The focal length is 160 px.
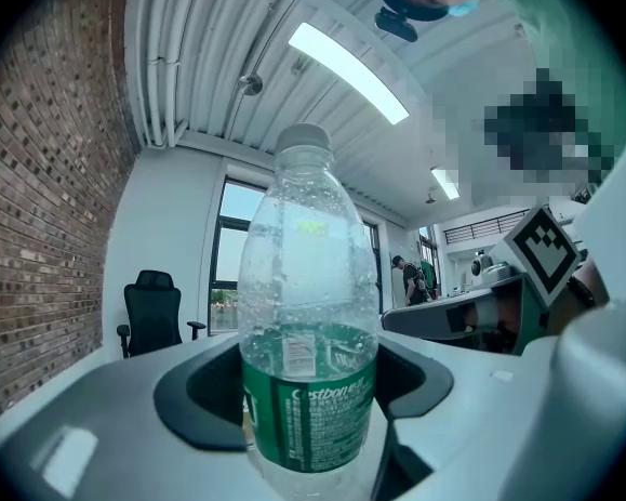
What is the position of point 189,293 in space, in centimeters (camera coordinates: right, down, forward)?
(-124.6, 43.4, 137.2)

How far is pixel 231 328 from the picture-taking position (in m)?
1.81

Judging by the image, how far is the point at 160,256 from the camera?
125.9 centimetres

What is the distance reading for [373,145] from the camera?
1.99 m

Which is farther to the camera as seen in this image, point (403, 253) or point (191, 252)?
point (403, 253)

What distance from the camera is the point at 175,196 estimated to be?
1.43m

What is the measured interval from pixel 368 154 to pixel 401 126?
63.0cm

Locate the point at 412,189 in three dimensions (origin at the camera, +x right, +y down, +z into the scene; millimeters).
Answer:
(2048, -1254, 2992)

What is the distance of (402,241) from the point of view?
4.30 meters

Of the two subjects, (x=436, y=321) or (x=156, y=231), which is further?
(x=156, y=231)

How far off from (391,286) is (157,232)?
13.848 ft

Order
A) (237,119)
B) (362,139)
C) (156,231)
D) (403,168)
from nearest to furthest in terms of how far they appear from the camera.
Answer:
(156,231)
(237,119)
(362,139)
(403,168)

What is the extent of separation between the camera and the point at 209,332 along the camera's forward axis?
1620 mm

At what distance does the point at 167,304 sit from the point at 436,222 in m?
5.44

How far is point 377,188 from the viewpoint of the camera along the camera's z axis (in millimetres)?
3058

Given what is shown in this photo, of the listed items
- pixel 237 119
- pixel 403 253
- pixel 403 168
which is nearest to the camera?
pixel 237 119

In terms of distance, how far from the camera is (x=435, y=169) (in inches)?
71.88

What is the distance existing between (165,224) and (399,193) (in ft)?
12.85

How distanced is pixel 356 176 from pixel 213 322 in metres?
3.12

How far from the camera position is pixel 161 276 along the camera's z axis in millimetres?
1121

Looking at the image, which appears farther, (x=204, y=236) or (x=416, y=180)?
(x=416, y=180)

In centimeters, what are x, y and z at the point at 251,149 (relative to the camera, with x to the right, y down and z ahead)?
(-84.0, -140.7, 198.1)

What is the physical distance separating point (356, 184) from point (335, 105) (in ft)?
5.29
